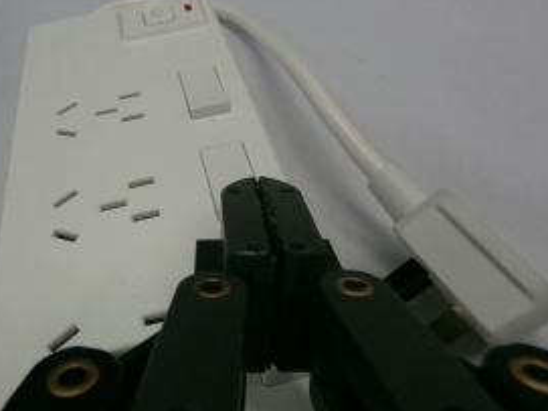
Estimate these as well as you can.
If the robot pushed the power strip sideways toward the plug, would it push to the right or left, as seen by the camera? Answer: Right
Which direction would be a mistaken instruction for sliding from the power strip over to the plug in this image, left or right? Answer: Left
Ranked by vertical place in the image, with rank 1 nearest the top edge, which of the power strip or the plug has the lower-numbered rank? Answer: The power strip
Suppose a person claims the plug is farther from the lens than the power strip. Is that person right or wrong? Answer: Wrong
